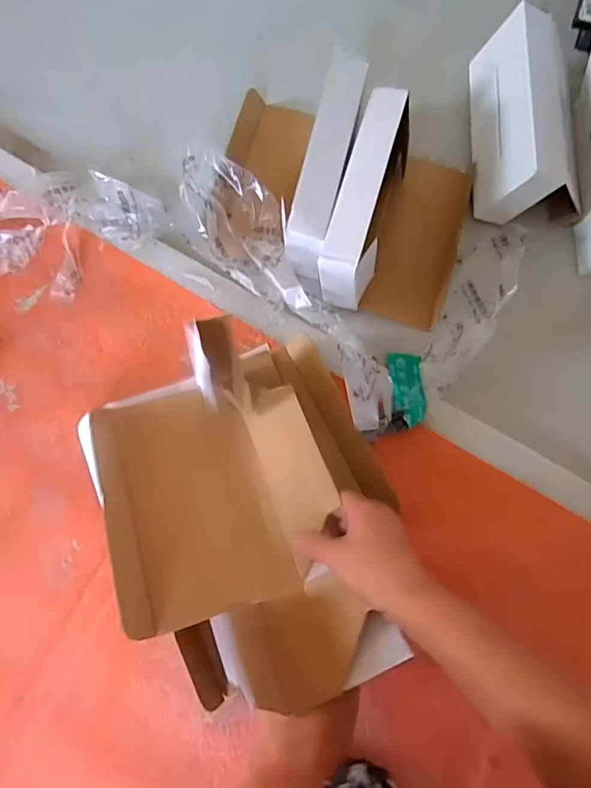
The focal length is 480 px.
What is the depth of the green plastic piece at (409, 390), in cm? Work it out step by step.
Opposite edges: (401, 353), (410, 428)
Physical size ≈ 8.3 cm
Size in pixels = sqrt((410 - 401)^2 + (428 - 353)^2) = 76 px
Depth = focal length * physical size / size in pixels = 480 * 8.3 / 76 = 52.4 cm
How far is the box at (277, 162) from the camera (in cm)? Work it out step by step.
Opposite edges: (226, 153), (459, 245)
Physical size ≈ 27.7 cm
Size in pixels = sqrt((459 - 226)^2 + (245 - 153)^2) = 251 px
Depth = focal length * physical size / size in pixels = 480 * 27.7 / 251 = 53.0 cm
